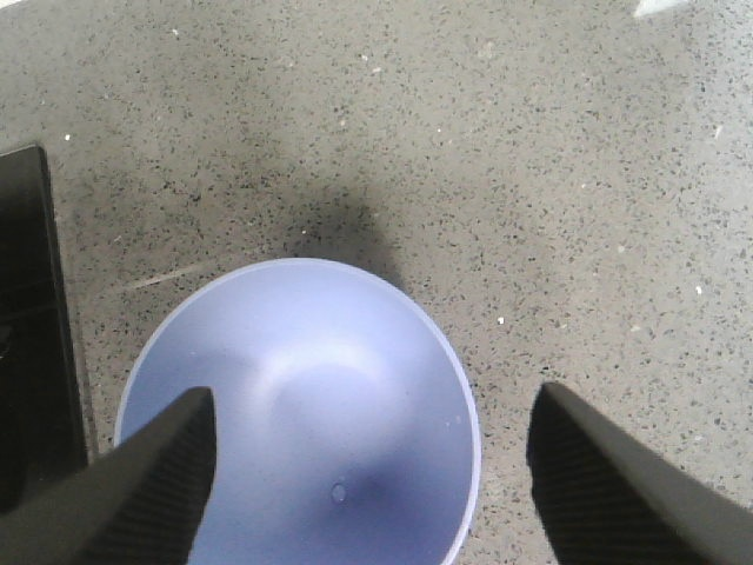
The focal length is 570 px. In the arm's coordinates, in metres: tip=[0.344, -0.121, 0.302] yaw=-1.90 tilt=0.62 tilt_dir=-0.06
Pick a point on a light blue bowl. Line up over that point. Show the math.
Light blue bowl: pixel (305, 411)
Where the gripper would land: (441, 415)
Error right in the image ≈ -0.074 m
Error up in the image ≈ 0.003 m
Image right, in the arm's axes = (cos(yaw), sin(yaw)) = (cos(-1.90), sin(-1.90)) = (-0.323, -0.946)
Image up, in the arm's axes = (-sin(yaw), cos(yaw)) = (0.946, -0.323)
Move = error right × image right + error up × image up = -0.074 × (-0.323, -0.946) + 0.003 × (0.946, -0.323) = (0.027, 0.069) m
Goal = tip + move = (0.344, -0.121) + (0.027, 0.069) = (0.371, -0.052) m
Length of the move = √(0.027² + 0.069²) = 0.074 m
Already lined up (within 0.02 m)? 0.074 ≥ 0.02, so no
